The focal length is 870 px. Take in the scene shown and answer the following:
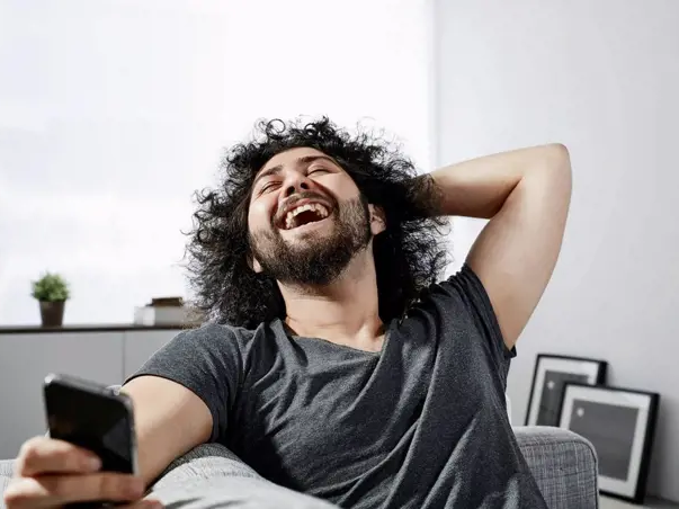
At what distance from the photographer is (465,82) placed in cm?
519

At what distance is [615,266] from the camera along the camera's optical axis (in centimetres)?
405

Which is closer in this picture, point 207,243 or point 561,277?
point 207,243

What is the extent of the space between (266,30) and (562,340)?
2488 millimetres

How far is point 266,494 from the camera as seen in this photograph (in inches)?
35.4

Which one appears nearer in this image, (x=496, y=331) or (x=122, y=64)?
(x=496, y=331)

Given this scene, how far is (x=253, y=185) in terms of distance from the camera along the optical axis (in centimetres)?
202

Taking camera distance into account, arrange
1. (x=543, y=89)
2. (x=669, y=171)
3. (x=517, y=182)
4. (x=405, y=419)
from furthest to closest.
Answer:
1. (x=543, y=89)
2. (x=669, y=171)
3. (x=517, y=182)
4. (x=405, y=419)

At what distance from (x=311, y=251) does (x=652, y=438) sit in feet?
8.24

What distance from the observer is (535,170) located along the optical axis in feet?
6.29

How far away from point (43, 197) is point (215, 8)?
1.50m

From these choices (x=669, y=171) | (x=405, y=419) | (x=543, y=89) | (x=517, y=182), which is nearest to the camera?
(x=405, y=419)

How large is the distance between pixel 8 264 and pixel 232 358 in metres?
3.30

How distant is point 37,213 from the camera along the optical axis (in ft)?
14.9

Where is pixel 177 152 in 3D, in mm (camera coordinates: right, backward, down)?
(-920, -4913, -578)

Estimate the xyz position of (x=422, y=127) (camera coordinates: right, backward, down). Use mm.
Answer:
(526, -5503, -800)

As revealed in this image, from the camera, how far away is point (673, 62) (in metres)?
3.75

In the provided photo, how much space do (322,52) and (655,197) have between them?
7.61ft

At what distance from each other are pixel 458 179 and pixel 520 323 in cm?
42

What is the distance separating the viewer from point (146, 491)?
46.3 inches

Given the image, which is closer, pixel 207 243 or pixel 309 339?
pixel 309 339

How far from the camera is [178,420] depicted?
129cm

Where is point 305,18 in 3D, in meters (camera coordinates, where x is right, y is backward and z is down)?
(-0.21, -5.28, -1.43)
